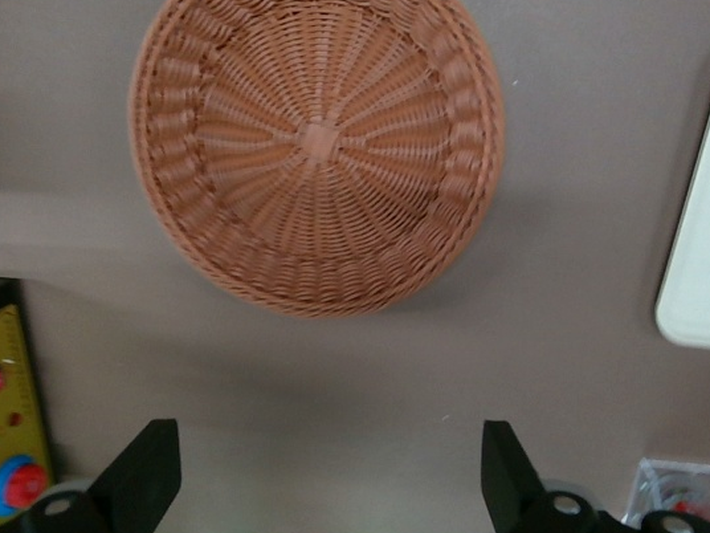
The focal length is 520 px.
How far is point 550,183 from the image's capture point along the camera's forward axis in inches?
17.23

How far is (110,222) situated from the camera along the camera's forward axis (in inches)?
19.80

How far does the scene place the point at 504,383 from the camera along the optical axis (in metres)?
0.51

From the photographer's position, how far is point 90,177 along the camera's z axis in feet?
1.61

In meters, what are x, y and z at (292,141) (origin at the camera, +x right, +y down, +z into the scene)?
(-0.054, -0.108, 0.443)

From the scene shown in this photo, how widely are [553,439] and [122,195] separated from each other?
1.606ft

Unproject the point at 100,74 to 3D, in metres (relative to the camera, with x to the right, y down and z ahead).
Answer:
(-0.224, -0.169, 0.457)

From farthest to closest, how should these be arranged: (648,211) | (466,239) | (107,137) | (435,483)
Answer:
(435,483)
(107,137)
(648,211)
(466,239)

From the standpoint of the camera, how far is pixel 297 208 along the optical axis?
0.46m

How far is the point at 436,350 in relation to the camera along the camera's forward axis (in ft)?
1.65

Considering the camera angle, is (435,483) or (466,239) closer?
(466,239)

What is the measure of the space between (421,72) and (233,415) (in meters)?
0.40

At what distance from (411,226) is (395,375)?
0.16 m

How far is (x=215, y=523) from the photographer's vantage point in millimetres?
614

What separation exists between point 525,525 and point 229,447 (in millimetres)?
529

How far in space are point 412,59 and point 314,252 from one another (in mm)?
185

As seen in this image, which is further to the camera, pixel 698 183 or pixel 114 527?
pixel 698 183

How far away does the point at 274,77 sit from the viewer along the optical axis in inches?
16.89

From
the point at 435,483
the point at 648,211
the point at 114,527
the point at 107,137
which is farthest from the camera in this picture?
the point at 435,483

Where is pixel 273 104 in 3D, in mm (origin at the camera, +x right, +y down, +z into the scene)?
(-69, -138, 436)

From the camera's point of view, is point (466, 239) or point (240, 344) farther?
point (240, 344)

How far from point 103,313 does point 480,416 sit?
40.1cm

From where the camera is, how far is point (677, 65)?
0.40 meters
